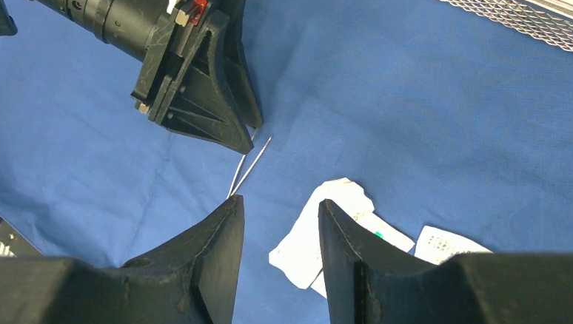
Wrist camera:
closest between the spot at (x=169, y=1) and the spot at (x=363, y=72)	the spot at (x=169, y=1)
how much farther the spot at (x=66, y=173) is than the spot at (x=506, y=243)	16.1 centimetres
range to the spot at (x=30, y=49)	41.1 centimetres
